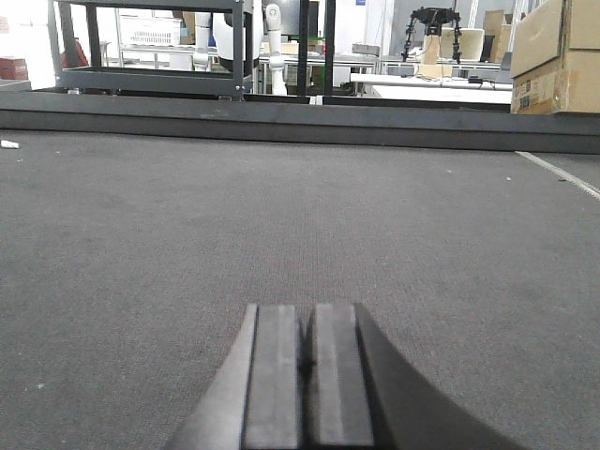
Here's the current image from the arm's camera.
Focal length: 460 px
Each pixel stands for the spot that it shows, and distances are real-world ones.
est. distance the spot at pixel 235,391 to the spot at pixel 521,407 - 11.0 inches
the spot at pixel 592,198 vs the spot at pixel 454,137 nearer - the spot at pixel 592,198
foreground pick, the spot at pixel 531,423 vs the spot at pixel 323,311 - the spot at pixel 323,311
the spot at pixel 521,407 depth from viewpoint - 11.7 inches
